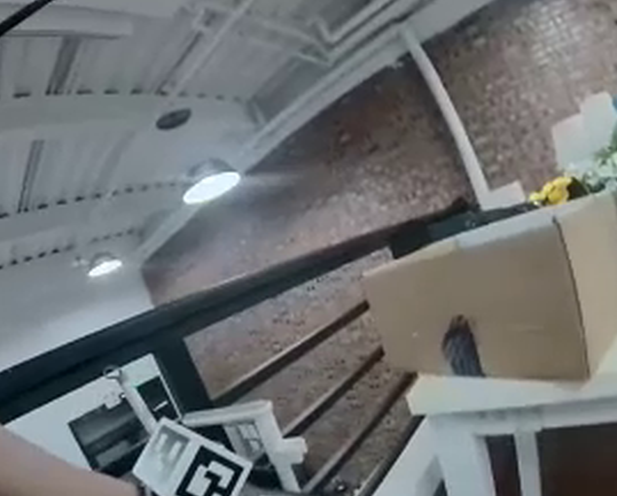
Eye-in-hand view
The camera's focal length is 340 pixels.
Query: Which sits in front relative to the camera, pixel (170, 65) or pixel (324, 115)?
Result: pixel (170, 65)
Query: Distance of pixel (336, 182) from camera < 2 m? (yes/no)
Result: No.
Query: Distance of pixel (315, 253) from the lens, in meters? Digits only.
Result: 1.06
Query: What's the depth of pixel (375, 194) in this frame, in meters? Digits only.
Result: 3.26
Query: What depth does the camera see pixel (1, 308) at, in meters? Digits only.
Result: 3.30
Query: How far off is pixel (182, 276) from whoever took this picture, in meters? Digits only.
Result: 4.67
Query: What distance separates pixel (1, 308) from pixel (315, 253), in meters? Digits only.
Result: 4.46
Query: How much distance lies between pixel (336, 182) and pixel (170, 65), point to point, in meters? Digits only.
Result: 1.72
